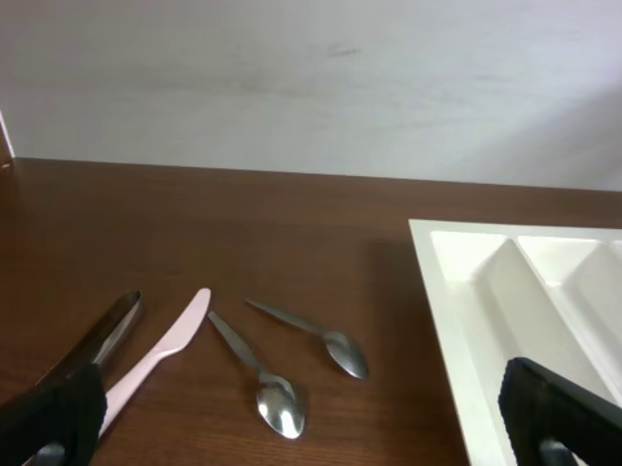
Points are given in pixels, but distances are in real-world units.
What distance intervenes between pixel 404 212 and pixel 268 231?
0.17m

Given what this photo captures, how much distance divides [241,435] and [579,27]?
1.864ft

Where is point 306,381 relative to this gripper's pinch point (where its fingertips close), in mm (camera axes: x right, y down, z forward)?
(-1, 72, 206)

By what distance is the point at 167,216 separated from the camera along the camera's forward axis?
0.50 metres

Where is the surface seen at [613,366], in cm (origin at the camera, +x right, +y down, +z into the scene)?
(23.2, 10.3, 32.2)

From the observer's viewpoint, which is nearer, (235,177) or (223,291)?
(223,291)

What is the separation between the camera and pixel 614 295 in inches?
14.15

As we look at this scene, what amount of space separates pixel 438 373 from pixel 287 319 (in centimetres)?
12.6

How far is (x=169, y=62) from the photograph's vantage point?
0.56 meters

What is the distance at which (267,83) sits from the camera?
1.858 feet

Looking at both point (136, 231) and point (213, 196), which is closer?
point (136, 231)

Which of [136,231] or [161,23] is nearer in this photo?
[136,231]

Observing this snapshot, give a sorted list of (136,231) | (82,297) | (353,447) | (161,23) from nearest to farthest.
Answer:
1. (353,447)
2. (82,297)
3. (136,231)
4. (161,23)

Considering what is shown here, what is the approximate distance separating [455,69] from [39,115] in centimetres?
59.8

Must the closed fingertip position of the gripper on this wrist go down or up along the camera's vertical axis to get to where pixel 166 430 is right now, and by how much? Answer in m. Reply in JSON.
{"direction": "down", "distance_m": 0.092}

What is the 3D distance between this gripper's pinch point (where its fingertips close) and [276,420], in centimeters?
19.3

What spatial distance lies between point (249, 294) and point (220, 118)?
315 millimetres

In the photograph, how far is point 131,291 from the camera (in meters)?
0.38

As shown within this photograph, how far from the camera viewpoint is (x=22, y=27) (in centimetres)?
56.0

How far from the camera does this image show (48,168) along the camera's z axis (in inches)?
24.35

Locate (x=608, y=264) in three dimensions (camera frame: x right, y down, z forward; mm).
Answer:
(265, 28, 374)

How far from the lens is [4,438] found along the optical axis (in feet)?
0.21

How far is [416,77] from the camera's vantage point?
54.3 cm

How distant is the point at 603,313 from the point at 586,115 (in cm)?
30.5

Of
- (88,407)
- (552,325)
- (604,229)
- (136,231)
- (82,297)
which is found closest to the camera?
(88,407)

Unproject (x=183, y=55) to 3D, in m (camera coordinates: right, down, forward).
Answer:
(-0.171, -0.238, 0.558)

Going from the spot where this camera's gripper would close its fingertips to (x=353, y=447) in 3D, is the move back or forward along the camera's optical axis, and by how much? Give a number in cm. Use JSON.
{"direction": "forward", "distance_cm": 16.4}
